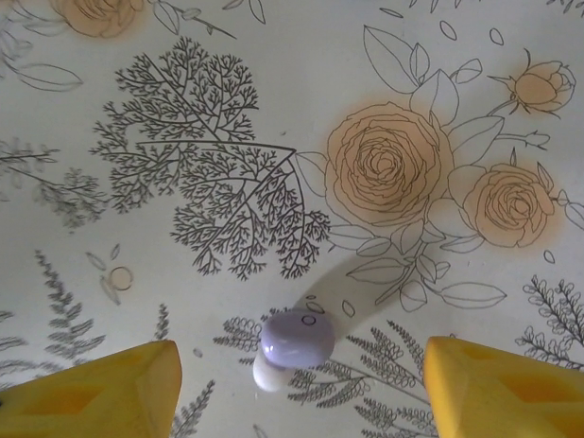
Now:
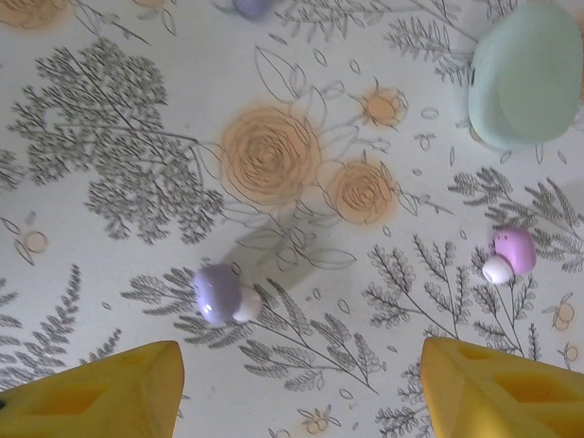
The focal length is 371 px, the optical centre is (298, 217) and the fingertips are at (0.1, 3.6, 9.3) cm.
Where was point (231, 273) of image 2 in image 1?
[342, 314]
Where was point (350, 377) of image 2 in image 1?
out of view
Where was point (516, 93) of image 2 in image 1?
out of view
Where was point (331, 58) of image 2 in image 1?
[462, 28]
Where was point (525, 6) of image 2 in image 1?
out of view
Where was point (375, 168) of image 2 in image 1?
[530, 172]
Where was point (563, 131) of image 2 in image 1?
out of view
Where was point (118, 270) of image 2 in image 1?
[209, 310]
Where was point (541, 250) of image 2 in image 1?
out of view
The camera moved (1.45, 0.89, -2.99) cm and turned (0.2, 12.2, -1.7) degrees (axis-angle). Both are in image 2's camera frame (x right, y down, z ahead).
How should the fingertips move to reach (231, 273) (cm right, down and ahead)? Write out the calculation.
In image 1: (342, 314)
Lens distortion: small
Without the rotation = (342, 314) rotated by (-0.2, -12.2, 1.7) degrees = (260, 315)
Parallax in y = 315 − 273 = 42 px
Pixels from centre = 315 − 217 = 98 px
Depth = (focal length × move down − pixels from centre × move ahead) / parallax = (371 × 0.89 − 98 × (-2.99)) / 42 = (330.19 − (-293.02)) / 42 = 623.21 / 42 = 14.8 cm
Right of the camera = (x − centre x) × depth / focal length = (231 − 298) × 14.8 / 371 = -2.7 cm
Down from the camera = (y − centre y) × depth / focal length = (273 − 217) × 14.8 / 371 = 2.2 cm
Offset = (right, down, depth) − fingertips = (-2.7, 2.2, 14.8) − (0.1, 3.6, 9.3) = (-2.8, -1.4, 5.5) cm
If I closed now, would that point be between the fingertips? no
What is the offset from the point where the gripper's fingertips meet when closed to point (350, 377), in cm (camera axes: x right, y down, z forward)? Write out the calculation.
In image 1: out of view, so can't triangulate
Depth ≈ 15.5 cm
Right of the camera = (x − centre x) × depth / focal length = (350 − 298) × 15.5 / 371 = 2.2 cm
Down from the camera = (y − centre y) × depth / focal length = (377 − 217) × 15.5 / 371 = 6.7 cm
Offset = (right, down, depth) − fingertips = (2.2, 6.7, 15.5) − (0.1, 3.6, 9.3) = (2.1, 3.1, 6.2) cm
If I closed now, would that point be between the fingertips? no
